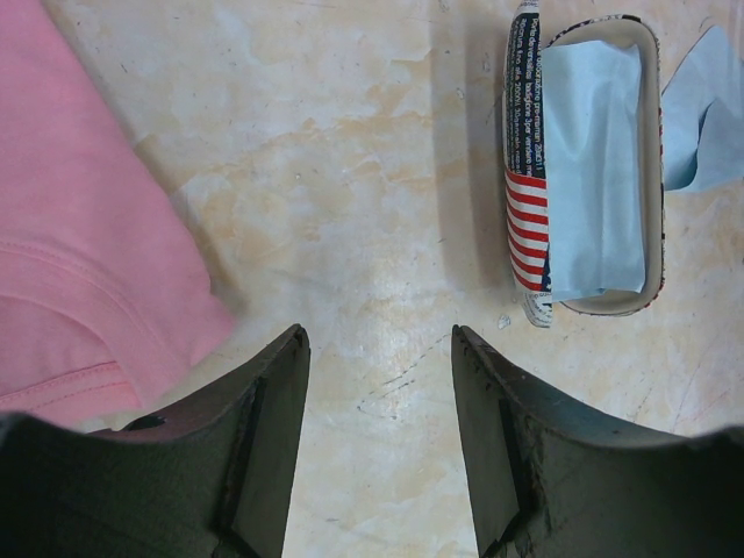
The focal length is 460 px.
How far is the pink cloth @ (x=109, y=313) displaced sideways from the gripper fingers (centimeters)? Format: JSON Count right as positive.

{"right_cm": -10.5}

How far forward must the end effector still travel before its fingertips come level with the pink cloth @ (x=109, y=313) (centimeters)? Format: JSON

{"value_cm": 2.0}

